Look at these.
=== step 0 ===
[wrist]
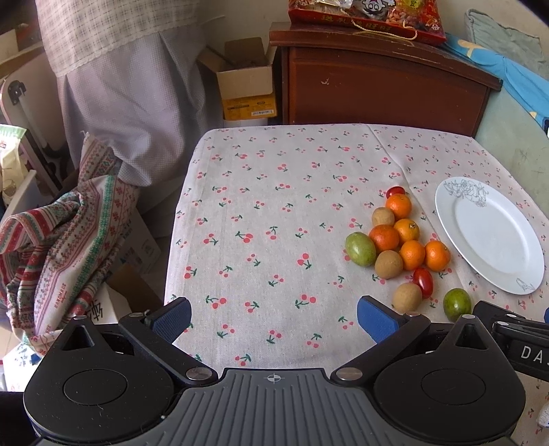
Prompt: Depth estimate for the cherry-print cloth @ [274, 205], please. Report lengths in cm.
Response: I'd say 29.1 centimeters.

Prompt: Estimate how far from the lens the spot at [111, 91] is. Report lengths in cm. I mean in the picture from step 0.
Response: I'd say 36.4 centimeters.

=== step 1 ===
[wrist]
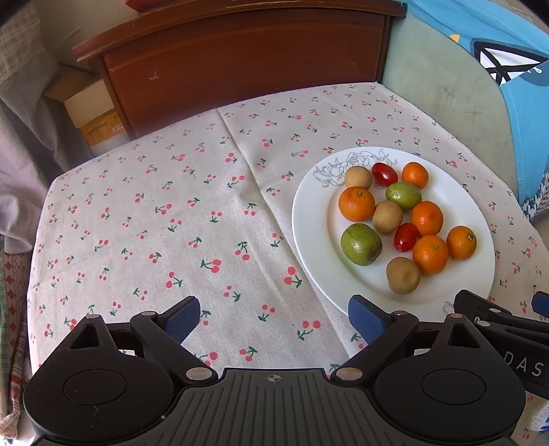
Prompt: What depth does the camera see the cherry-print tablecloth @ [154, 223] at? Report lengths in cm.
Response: Around 23.0 centimeters.

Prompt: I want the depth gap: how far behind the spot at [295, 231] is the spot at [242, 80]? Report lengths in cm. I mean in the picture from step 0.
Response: About 21.8 centimeters.

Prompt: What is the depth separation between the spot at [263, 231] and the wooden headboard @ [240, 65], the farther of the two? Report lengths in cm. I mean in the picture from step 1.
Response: My estimate is 8.1 centimeters.

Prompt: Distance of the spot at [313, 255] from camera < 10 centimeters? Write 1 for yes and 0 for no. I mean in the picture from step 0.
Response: 0

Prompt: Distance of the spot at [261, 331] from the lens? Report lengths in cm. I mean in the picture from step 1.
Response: About 17.7 centimeters from the camera.

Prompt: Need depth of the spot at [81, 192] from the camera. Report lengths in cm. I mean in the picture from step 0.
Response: Roughly 37.8 centimeters.

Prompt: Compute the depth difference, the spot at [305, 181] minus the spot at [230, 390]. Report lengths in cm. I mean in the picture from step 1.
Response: The gap is 17.5 centimeters.

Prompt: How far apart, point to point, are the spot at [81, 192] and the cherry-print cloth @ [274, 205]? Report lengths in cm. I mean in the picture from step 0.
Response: They're about 37.9 centimeters apart.

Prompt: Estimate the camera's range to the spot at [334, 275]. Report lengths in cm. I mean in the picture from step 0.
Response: I'd estimate 23.2 centimeters.

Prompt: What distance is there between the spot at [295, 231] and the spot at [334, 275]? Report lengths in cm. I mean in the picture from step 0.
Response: 6.4 centimeters

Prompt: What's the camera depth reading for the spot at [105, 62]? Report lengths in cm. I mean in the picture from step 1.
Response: 22.6 centimeters or so.

